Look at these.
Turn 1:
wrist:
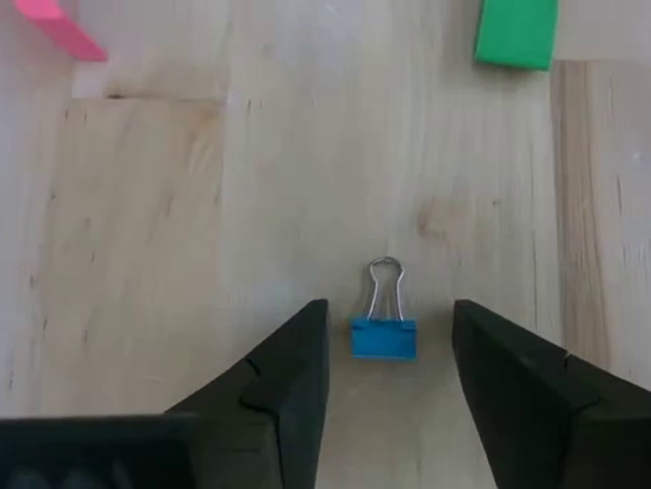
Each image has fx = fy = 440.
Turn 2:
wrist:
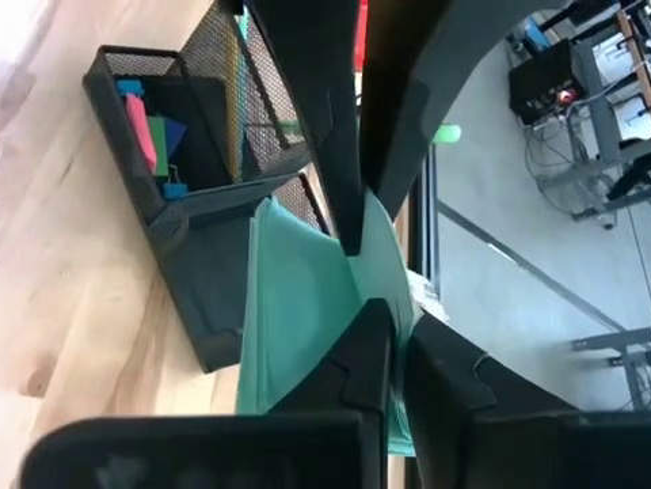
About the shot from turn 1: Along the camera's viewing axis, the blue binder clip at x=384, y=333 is 0.104m out.
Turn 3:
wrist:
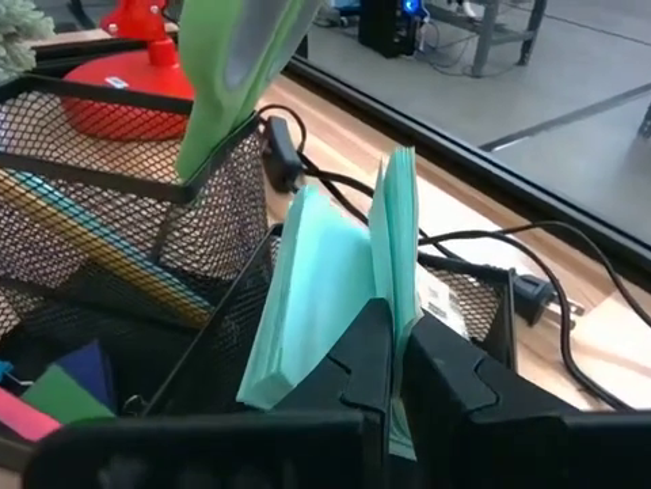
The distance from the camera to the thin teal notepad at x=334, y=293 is 0.115m.
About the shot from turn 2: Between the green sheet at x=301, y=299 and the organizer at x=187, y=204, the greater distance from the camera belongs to the organizer.
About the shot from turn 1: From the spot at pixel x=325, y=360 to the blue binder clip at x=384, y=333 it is 0.019m.
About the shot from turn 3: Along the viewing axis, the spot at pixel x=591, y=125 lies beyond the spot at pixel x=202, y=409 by 2.252m.
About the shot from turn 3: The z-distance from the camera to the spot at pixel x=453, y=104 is 2.563m.
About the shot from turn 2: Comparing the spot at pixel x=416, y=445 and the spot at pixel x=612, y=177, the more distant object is the spot at pixel x=612, y=177.
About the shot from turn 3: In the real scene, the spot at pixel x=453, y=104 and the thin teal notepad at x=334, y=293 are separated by 2.700m, point to point.
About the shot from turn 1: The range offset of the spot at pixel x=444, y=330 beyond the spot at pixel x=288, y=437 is 0.043m.
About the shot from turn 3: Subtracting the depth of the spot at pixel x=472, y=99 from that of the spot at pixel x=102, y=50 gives -2.162m.
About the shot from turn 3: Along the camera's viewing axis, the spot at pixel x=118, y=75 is 0.384m out.
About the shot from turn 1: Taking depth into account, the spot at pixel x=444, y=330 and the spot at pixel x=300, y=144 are 0.058m apart.
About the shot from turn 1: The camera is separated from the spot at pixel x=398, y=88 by 0.112m.
